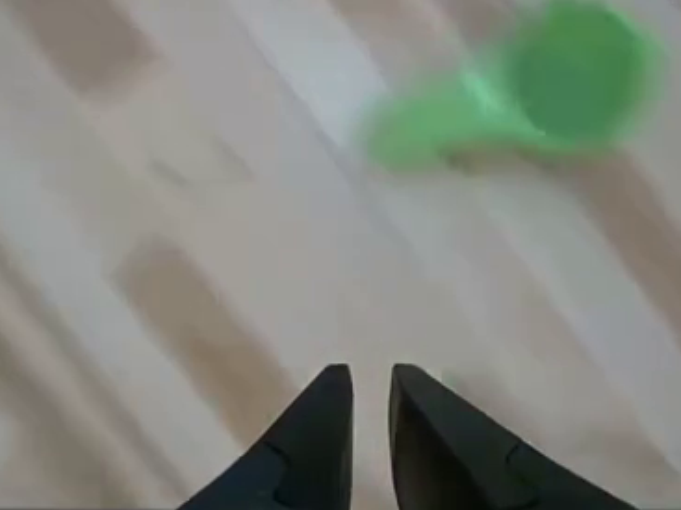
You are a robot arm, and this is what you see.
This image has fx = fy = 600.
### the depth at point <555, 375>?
329 millimetres.

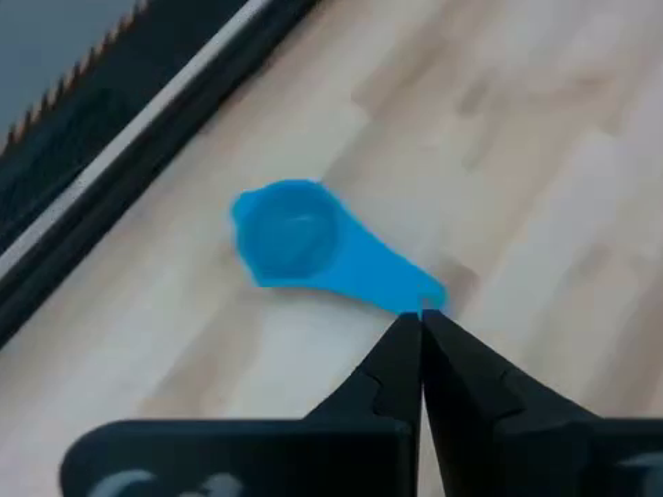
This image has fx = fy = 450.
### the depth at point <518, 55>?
337 millimetres.

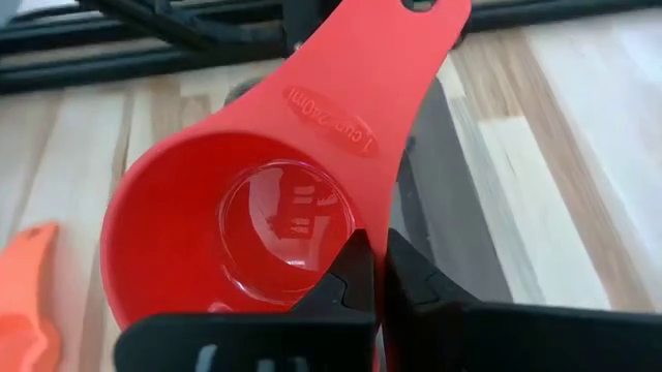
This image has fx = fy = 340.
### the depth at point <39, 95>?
328 millimetres.

